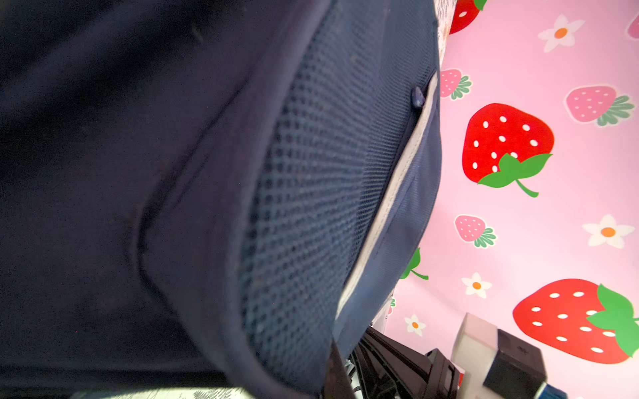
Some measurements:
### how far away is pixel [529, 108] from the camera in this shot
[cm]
51cm

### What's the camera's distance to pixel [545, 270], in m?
0.51m

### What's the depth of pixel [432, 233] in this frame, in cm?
65cm

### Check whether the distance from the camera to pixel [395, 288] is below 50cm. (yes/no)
No

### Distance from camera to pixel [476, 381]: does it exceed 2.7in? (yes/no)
Yes

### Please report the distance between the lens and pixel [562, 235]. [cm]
49cm

